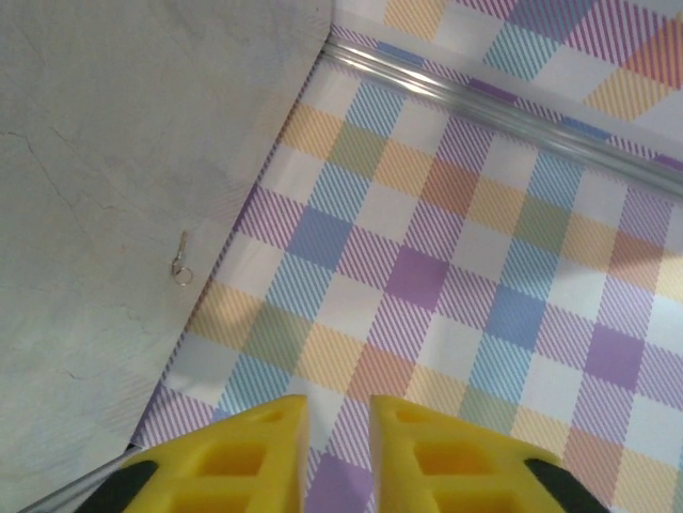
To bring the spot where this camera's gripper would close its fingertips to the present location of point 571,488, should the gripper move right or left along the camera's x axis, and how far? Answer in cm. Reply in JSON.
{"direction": "right", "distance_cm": 3.1}

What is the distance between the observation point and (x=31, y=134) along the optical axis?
20.6cm

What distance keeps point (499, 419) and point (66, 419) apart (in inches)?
23.13

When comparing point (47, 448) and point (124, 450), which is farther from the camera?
point (124, 450)

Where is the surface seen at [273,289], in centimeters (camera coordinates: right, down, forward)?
(-10.0, 5.0, 67.9)

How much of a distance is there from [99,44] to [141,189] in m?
0.121

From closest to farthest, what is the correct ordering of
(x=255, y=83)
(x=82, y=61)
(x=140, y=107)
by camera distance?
(x=82, y=61) < (x=140, y=107) < (x=255, y=83)

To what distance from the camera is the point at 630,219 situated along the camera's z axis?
0.751 metres

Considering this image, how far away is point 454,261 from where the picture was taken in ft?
2.337

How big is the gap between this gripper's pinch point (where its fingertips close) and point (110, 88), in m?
0.245

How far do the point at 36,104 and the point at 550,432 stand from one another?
752 millimetres

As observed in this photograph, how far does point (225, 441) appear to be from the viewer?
7.3 centimetres

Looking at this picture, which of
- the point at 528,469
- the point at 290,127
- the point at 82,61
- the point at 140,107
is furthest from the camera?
the point at 290,127

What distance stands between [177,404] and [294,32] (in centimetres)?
54.6

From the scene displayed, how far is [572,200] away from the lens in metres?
0.753

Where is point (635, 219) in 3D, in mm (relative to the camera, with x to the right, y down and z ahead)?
(544, -69, 752)

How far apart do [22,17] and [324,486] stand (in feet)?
2.085

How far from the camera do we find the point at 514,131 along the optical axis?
2.508ft

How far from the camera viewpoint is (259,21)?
0.416 meters

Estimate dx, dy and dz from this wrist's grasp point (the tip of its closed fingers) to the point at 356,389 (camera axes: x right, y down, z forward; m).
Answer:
(0.033, 0.170, 0.561)

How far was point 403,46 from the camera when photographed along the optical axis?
72.1 centimetres

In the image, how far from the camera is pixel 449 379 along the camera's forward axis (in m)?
0.666

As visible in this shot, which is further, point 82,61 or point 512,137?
point 512,137

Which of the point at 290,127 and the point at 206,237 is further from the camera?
the point at 290,127

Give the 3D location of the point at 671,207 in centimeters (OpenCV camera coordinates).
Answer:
(61.8, -9.2, 76.2)

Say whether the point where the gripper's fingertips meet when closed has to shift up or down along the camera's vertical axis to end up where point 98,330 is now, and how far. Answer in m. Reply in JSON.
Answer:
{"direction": "down", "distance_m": 0.026}

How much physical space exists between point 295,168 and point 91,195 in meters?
0.483
